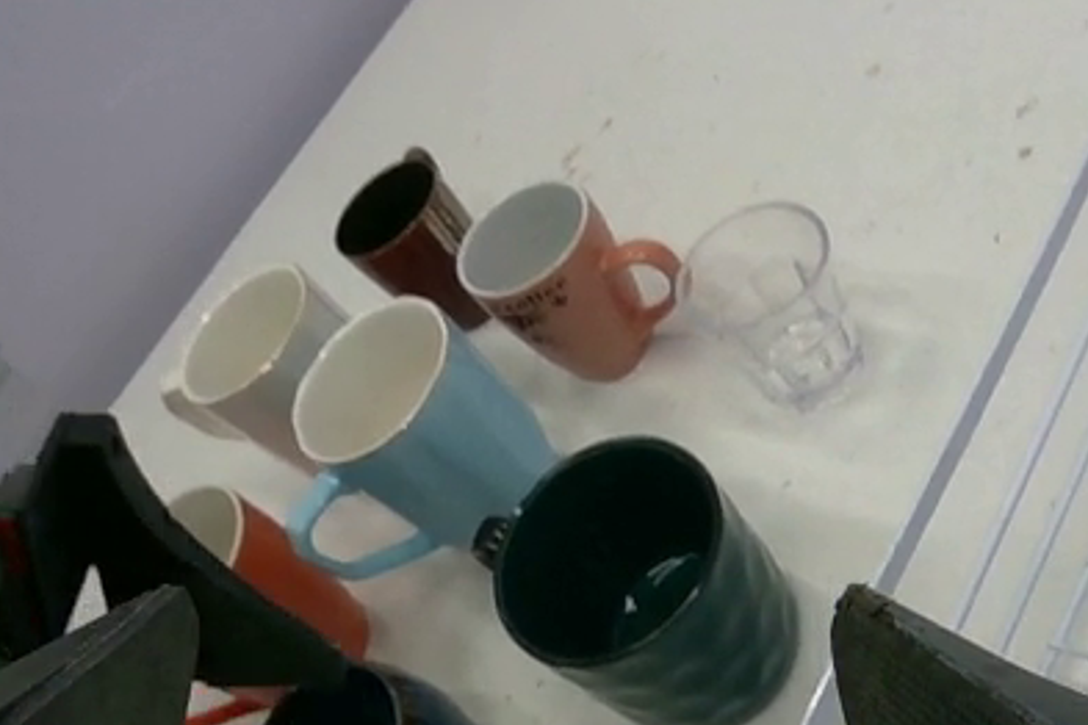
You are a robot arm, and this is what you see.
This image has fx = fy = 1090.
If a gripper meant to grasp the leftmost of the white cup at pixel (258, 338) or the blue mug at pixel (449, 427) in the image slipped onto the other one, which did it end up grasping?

The blue mug

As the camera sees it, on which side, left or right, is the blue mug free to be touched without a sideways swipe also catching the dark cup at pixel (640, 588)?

Left

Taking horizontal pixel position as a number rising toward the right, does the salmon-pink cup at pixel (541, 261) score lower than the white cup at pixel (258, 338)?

No

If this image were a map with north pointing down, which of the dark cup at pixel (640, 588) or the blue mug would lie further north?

The dark cup

